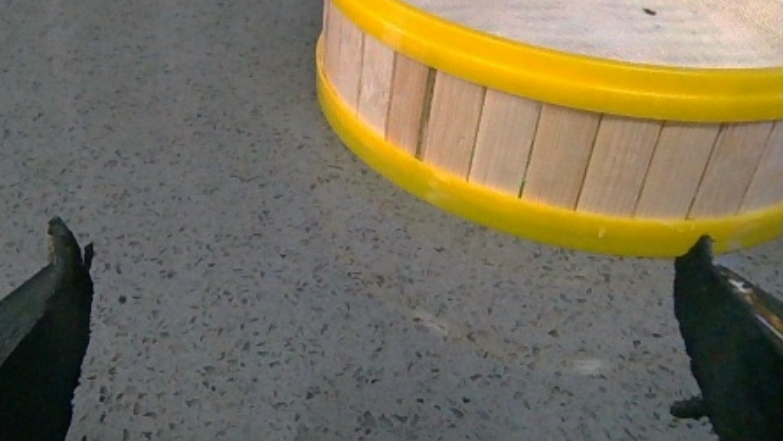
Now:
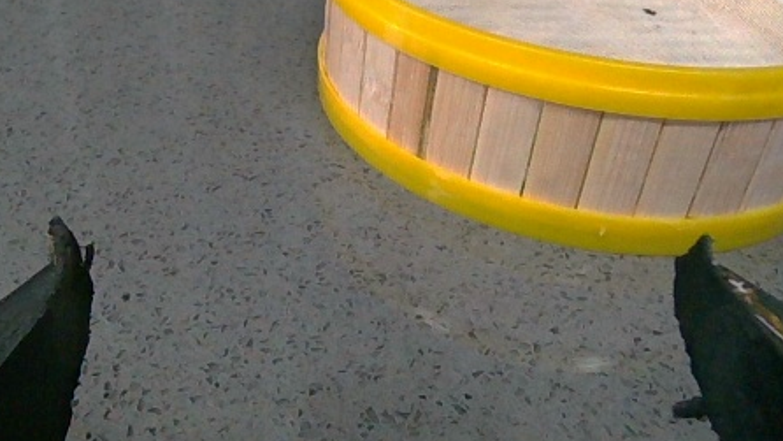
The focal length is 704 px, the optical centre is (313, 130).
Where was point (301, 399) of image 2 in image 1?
[298, 403]
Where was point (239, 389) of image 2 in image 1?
[236, 392]
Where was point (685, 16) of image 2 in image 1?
[685, 16]
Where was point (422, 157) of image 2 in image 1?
[420, 158]
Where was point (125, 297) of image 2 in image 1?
[122, 300]
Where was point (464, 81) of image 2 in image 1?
[462, 82]
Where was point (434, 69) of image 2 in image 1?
[432, 70]
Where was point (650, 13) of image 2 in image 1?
[650, 13]
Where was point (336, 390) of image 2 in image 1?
[333, 394]
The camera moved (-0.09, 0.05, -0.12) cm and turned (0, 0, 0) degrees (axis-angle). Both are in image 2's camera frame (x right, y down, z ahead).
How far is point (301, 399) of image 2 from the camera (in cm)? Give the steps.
Match in image 1: (298, 403)
Lens distortion: small
Without the rotation = (298, 403) rotated by (0, 0, 0) degrees = (298, 403)
Parallax in y = 403 - 399 = 4 px, too small to triangulate
Estimated depth ≈ 17.6 cm
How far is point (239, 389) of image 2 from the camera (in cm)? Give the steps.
Match in image 1: (236, 392)
Lens distortion: small
Without the rotation = (236, 392) rotated by (0, 0, 0) degrees = (236, 392)
Parallax in x = 236 - 239 = -3 px, too small to triangulate
Estimated depth ≈ 17.8 cm
